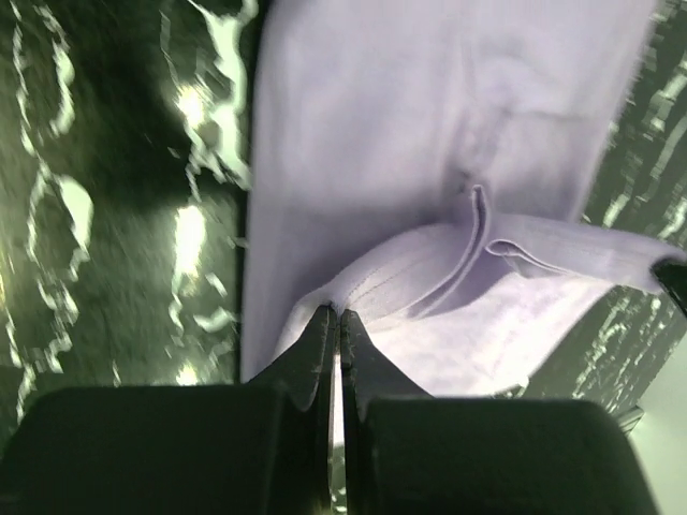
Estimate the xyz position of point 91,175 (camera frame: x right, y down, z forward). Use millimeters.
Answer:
(-89, -30, 146)

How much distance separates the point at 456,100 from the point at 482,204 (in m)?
0.053

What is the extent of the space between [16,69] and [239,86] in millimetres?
67

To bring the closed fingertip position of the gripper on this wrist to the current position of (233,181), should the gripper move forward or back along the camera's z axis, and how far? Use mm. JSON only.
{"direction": "forward", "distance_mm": 23}

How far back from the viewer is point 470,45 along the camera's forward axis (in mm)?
189

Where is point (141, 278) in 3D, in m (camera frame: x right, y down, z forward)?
(-0.085, 0.007, 0.174)

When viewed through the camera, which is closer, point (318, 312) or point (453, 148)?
point (318, 312)

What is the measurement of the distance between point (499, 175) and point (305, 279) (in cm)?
12.6

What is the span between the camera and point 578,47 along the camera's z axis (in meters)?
0.219

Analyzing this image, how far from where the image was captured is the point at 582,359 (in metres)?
0.469

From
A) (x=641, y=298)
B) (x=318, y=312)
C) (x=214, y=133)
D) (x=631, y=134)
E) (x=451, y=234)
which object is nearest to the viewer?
(x=318, y=312)

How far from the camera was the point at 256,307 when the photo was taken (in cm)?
20.7

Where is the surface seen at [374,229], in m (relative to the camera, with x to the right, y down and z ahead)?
(0.015, -0.017, 0.217)

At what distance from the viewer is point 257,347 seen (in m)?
0.219

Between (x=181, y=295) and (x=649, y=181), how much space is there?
369mm

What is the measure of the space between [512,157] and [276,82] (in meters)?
0.144

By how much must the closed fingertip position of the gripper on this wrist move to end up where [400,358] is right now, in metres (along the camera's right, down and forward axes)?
(0.035, 0.039, 0.101)

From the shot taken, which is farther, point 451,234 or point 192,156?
point 451,234

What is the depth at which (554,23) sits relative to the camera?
20.3 centimetres

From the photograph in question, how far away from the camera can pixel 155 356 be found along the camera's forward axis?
7.72 inches

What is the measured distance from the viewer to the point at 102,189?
0.493 feet

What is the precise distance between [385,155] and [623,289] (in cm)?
35.8

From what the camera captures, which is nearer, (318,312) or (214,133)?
(318,312)

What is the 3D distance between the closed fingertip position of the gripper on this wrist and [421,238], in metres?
0.073

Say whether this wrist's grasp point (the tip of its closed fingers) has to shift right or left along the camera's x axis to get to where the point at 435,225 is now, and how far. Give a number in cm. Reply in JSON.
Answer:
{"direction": "right", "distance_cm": 4.8}

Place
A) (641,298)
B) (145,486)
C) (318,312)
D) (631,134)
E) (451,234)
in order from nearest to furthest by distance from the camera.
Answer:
(145,486) < (318,312) < (451,234) < (631,134) < (641,298)

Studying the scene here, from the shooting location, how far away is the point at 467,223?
218 mm
